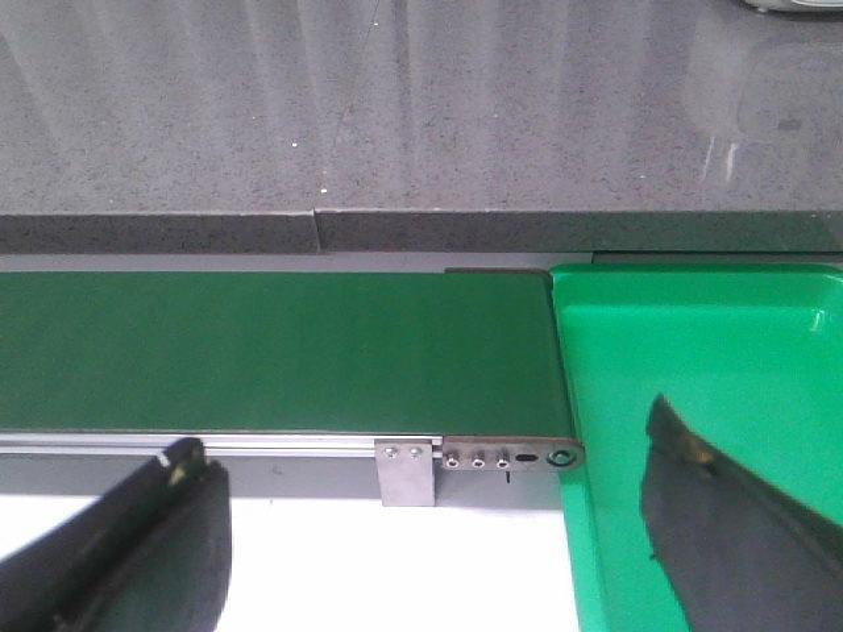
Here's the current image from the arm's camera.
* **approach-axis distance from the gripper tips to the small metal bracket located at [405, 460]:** 23 cm
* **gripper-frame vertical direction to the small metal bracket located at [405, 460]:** Down
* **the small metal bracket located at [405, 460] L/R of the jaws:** Left
